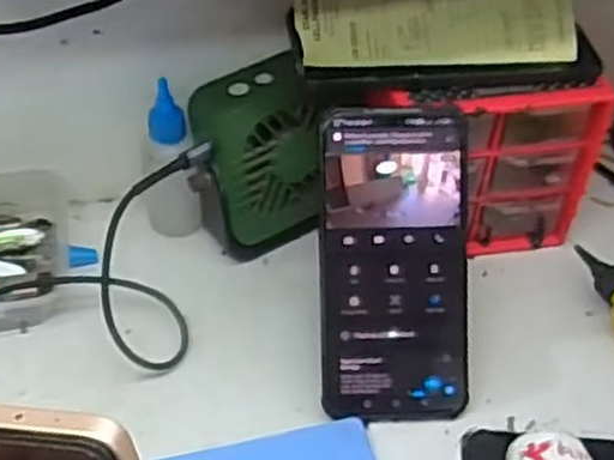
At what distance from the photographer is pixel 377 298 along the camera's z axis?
1.486 feet

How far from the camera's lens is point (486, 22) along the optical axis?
47.7cm

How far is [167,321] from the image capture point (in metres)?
0.49

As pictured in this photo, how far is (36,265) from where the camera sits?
1.688 feet

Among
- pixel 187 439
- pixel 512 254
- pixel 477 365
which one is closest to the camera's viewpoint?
pixel 187 439

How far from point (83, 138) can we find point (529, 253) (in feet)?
0.95

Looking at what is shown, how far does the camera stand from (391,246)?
0.45 metres

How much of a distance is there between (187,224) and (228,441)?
156 millimetres

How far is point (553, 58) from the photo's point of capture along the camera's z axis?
0.48 m

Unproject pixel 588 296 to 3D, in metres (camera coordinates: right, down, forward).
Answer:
(0.170, 0.040, 0.522)

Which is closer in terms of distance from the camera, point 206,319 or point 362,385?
point 362,385

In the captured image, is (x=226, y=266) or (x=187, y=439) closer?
(x=187, y=439)

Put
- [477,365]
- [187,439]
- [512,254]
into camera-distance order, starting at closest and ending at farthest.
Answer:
[187,439]
[477,365]
[512,254]

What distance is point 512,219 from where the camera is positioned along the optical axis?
0.54 metres

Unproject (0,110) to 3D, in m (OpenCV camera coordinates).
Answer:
(-0.184, -0.072, 0.508)

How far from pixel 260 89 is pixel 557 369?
0.761 feet

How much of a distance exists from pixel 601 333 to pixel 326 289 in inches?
6.84

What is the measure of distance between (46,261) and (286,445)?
0.19 m

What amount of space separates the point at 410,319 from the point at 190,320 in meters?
0.13

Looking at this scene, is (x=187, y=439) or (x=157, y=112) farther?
(x=157, y=112)

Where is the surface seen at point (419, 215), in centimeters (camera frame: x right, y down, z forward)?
(5.9, -0.8, 45.0)

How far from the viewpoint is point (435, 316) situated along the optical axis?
454 mm

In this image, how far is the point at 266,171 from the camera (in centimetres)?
50.3
